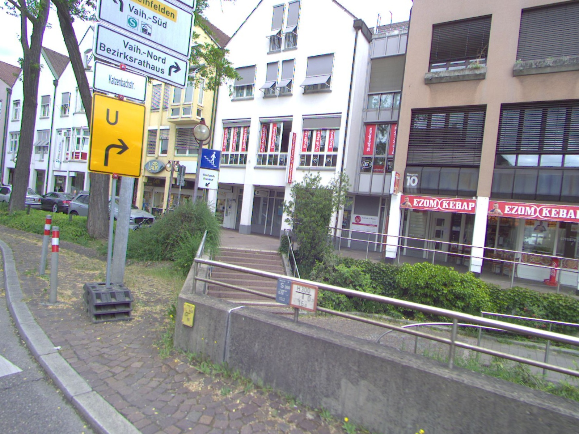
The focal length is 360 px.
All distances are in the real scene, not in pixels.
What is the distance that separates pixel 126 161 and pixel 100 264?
4.08 meters

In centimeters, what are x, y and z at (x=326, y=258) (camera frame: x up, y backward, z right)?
(-150, -1317, 139)

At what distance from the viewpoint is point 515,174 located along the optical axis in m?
12.6

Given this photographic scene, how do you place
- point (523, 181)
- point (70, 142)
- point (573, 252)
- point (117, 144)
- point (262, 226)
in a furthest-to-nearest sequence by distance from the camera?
point (70, 142), point (262, 226), point (573, 252), point (523, 181), point (117, 144)

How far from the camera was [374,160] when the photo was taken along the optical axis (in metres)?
19.5

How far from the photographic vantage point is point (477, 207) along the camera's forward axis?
518 inches

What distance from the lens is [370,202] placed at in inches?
817

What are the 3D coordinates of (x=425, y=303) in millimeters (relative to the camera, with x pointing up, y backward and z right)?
(-2716, -11426, 4454)

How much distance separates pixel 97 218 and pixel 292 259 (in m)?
7.72

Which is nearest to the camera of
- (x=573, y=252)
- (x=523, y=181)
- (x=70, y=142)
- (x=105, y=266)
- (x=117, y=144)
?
(x=117, y=144)

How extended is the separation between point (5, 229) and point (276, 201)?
15.9m

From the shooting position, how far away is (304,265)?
46.5 feet

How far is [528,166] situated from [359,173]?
865 cm

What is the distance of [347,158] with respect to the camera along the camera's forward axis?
19.0 meters

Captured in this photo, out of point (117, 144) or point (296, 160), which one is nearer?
point (117, 144)

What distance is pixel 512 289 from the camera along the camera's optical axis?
10.4 metres

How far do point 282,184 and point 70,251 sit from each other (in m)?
13.8

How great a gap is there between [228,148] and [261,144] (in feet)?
12.2

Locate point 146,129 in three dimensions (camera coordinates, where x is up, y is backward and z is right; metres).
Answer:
(1.06, -4.62, -1.80)

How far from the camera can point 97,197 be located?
1108 cm

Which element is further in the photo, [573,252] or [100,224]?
[573,252]

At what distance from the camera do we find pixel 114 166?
448 centimetres

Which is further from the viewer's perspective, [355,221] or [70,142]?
[70,142]
